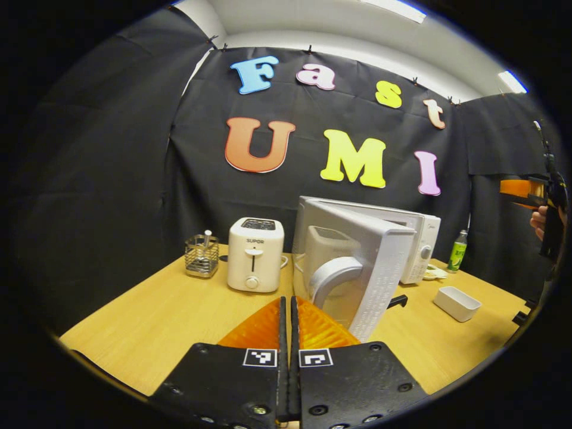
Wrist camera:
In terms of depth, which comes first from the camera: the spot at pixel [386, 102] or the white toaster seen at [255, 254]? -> The white toaster seen at [255, 254]
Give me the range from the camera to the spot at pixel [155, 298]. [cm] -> 28.5 cm
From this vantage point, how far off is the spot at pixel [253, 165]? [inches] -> 31.2 in
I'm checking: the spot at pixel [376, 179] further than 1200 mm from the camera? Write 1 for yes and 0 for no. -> 0
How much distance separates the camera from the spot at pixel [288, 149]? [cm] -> 81.0 cm
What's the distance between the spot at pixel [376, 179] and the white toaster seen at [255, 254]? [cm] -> 74.5 cm
